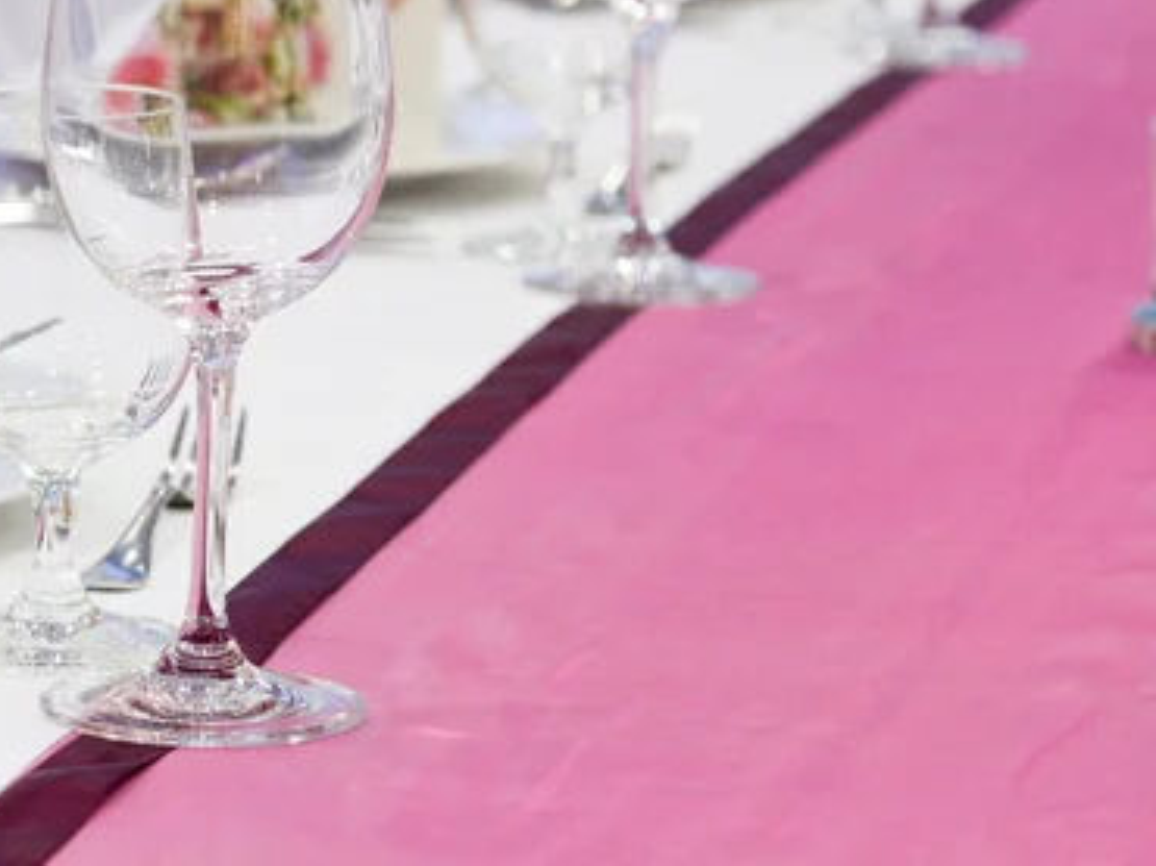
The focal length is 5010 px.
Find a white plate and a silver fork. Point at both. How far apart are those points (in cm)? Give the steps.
White plate: at (451, 164), depth ≈ 175.1 cm
Silver fork: at (142, 526), depth ≈ 130.4 cm
Offset across the image ≈ 14.3 cm
Depth offset = 175.1 − 130.4 = 44.7 cm
Straight-line distance = √(offset across the image² + depth offset²) = √(14.3² + 44.7²) = 46.9 cm
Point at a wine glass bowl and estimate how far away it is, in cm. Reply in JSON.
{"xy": [232, 214], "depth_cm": 117.9}
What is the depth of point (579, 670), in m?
1.214
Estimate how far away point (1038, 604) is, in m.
1.270
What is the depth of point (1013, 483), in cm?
138.4
